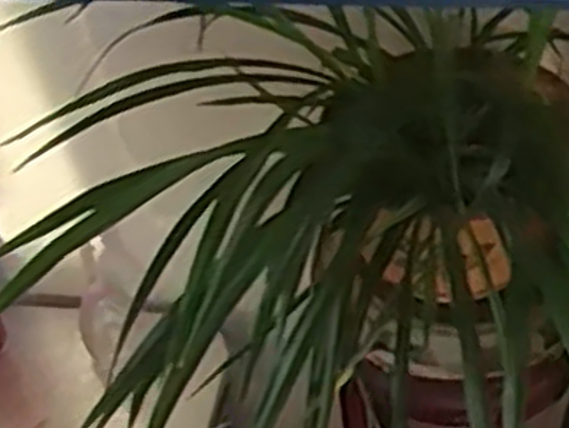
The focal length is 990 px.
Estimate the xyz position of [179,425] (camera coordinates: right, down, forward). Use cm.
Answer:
(-12.1, 24.5, 114.4)

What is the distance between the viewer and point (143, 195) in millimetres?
672

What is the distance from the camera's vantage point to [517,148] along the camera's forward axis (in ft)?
2.36

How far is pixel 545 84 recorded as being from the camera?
0.90 metres

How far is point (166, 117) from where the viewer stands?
1.25 metres

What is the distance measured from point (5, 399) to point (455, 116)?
84.9 cm

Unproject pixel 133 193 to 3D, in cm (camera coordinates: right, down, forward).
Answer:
(-10.1, -1.4, 67.4)

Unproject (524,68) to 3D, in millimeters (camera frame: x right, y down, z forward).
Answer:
(195, -118, 804)

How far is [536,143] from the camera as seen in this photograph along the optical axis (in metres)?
0.72

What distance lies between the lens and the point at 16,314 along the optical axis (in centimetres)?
137.2

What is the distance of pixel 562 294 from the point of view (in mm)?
712

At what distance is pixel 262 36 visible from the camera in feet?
3.28

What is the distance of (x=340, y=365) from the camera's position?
73.1cm

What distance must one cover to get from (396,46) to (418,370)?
1.036 ft
